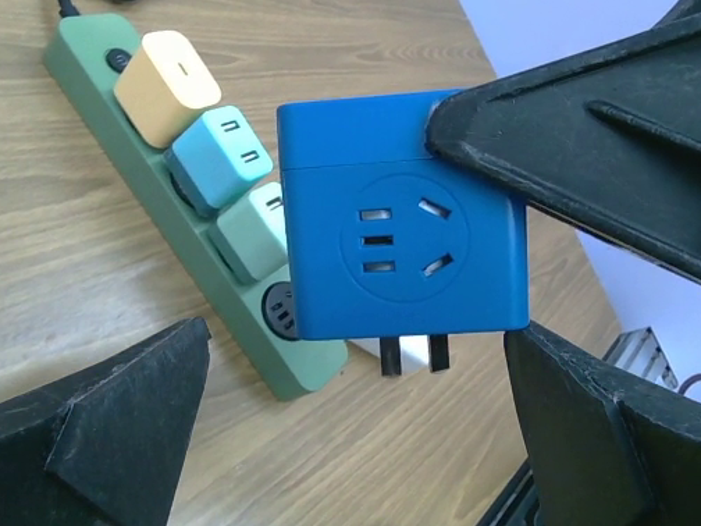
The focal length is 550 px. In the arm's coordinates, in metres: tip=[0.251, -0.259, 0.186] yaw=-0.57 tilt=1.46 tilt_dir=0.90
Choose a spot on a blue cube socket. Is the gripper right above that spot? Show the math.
Blue cube socket: at (406, 246)
Spot straight below the gripper: (356, 328)
Gap right in the picture ≈ -0.008 m (measured in the arm's xy plane; from this camera angle, the point appears right of the landing spot)
Gap up in the picture ≈ 0.009 m
Picture right, in the arm's axes = (cos(yaw), sin(yaw)) = (cos(-0.57), sin(-0.57)) = (0.842, -0.540)
Picture up, in the arm's axes = (-sin(yaw), cos(yaw)) = (0.540, 0.842)
Move = gap right * picture right + gap up * picture up = -0.008 * (0.842, -0.540) + 0.009 * (0.540, 0.842) = (-0.002, 0.012) m
Goal = tip + move = (0.251, -0.259) + (-0.002, 0.012) = (0.249, -0.247) m
Distance to move = sqrt((-0.002)^2 + 0.012^2) = 0.012 m
Lined up (within 0.02 m)? 0.012 < 0.02, so yes
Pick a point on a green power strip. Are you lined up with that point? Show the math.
Green power strip: at (295, 369)
Spot straight below the gripper: (356, 328)
Gap right in the picture ≈ 0.075 m (measured in the arm's xy plane; from this camera angle, the point appears left of the landing spot)
Gap up in the picture ≈ 0.048 m (measured in the arm's xy plane; from this camera angle, the point appears below the landing spot)
Picture right, in the arm's axes = (cos(yaw), sin(yaw)) = (cos(-0.57), sin(-0.57)) = (0.842, -0.540)
Picture up, in the arm's axes = (-sin(yaw), cos(yaw)) = (0.540, 0.842)
Move = gap right * picture right + gap up * picture up = 0.075 * (0.842, -0.540) + 0.048 * (0.540, 0.842) = (0.089, 0.000) m
Goal = tip + move = (0.251, -0.259) + (0.089, 0.000) = (0.340, -0.259) m
Distance to move = sqrt(0.089^2 + 0.000^2) = 0.089 m
Lined up (within 0.02 m)? 0.089 >= 0.02, so no
